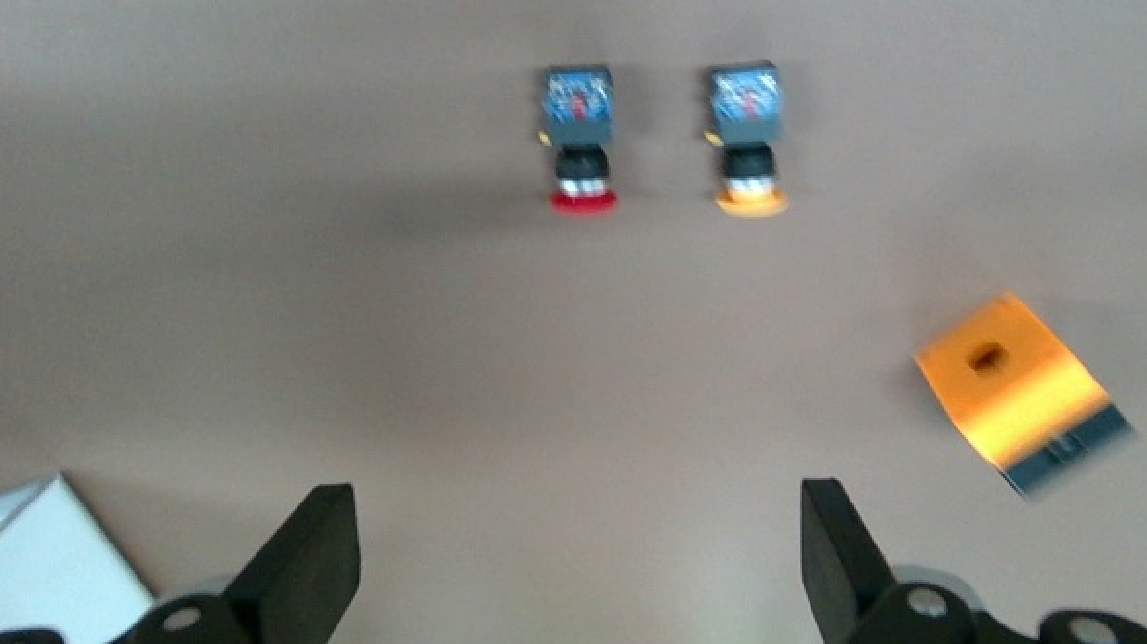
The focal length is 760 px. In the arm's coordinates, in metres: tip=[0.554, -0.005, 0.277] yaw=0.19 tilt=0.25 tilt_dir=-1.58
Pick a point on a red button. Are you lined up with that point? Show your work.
Red button: pixel (580, 151)
Where the gripper would land: (628, 150)
Error right in the picture ≈ -0.026 m
Error up in the picture ≈ 0.005 m
Picture right, in the arm's axes = (cos(yaw), sin(yaw)) = (cos(0.19), sin(0.19)) = (0.982, 0.189)
Picture up, in the arm's axes = (-sin(yaw), cos(yaw)) = (-0.189, 0.982)
Move = error right × picture right + error up × picture up = -0.026 × (0.982, 0.189) + 0.005 × (-0.189, 0.982) = (-0.026, 0.000) m
New position = tip + move = (0.554, -0.005) + (-0.026, 0.000) = (0.528, -0.005) m
Length of the move = √((-0.026)² + 0.000²) = 0.026 m
Lined up (within 0.02 m)? 0.026 ≥ 0.02, so no
